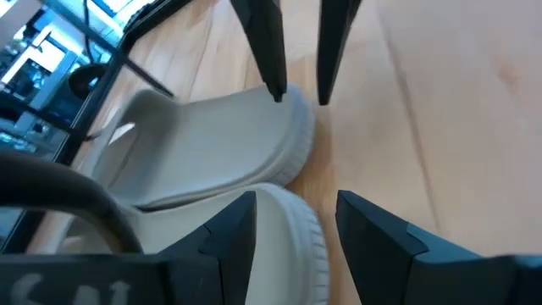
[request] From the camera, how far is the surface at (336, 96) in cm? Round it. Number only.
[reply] 19
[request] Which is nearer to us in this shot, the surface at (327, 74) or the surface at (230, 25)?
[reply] surface at (327, 74)
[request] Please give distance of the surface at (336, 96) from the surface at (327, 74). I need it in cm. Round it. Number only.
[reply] 7
